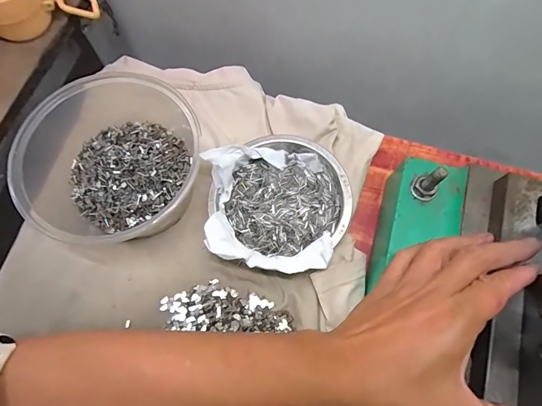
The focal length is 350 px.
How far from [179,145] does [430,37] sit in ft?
0.947

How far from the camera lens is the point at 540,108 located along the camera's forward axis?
39.7cm

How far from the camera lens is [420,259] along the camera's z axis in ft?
0.782

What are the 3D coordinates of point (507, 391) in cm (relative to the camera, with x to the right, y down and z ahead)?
(14.1, 11.3, 21.0)

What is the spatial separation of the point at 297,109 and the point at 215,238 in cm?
15.8

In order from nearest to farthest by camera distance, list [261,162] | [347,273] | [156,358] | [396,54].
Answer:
1. [156,358]
2. [347,273]
3. [261,162]
4. [396,54]

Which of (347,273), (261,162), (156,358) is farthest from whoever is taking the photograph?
(261,162)

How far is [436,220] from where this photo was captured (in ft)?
0.909

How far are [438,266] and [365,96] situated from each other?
266 mm

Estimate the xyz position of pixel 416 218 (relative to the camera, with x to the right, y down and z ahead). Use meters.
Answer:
(0.115, 0.012, 0.278)

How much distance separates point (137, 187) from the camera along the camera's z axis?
301 mm

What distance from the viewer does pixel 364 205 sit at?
33.7cm

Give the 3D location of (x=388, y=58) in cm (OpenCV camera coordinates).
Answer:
(13.2, -16.3, 39.7)

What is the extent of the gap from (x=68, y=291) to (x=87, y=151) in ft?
0.402

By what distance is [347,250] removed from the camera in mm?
302

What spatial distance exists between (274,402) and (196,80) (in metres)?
0.304

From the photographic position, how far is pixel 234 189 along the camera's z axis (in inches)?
12.82

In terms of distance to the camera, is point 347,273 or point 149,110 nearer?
point 347,273

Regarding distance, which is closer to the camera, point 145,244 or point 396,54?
point 145,244

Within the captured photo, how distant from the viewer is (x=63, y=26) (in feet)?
1.162

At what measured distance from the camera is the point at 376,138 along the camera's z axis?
349 mm

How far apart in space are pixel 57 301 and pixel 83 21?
0.922 ft

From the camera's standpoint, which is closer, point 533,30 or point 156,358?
point 156,358
